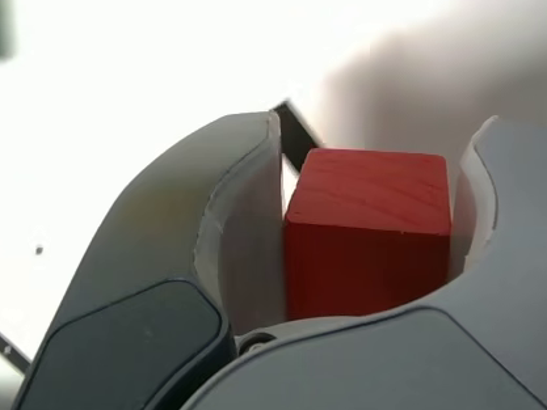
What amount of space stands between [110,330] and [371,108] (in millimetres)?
152

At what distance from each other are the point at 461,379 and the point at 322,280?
70mm

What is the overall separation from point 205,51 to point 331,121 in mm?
58

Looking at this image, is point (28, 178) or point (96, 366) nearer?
point (96, 366)

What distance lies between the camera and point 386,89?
19.3 centimetres

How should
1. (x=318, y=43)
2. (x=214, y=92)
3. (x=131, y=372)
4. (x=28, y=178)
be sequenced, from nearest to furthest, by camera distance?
(x=131, y=372) < (x=318, y=43) < (x=214, y=92) < (x=28, y=178)

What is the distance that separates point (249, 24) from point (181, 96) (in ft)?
0.15

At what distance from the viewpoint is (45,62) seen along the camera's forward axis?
223mm

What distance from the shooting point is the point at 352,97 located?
19.8 centimetres

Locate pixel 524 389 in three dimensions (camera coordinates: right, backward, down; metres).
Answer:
(0.026, -0.055, 0.019)

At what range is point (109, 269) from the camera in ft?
0.26

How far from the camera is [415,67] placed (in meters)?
0.19

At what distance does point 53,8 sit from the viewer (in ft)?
0.68

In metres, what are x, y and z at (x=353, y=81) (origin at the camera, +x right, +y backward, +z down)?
(0.031, -0.194, -0.048)

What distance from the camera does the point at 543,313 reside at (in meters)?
0.06

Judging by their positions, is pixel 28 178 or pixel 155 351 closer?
pixel 155 351

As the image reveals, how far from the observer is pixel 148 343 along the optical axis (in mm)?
68
